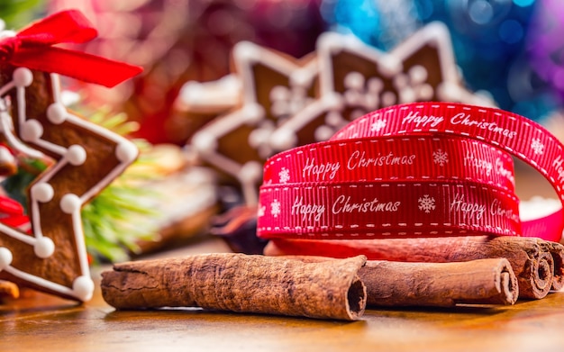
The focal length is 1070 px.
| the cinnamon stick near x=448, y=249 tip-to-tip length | 7.9 cm. |
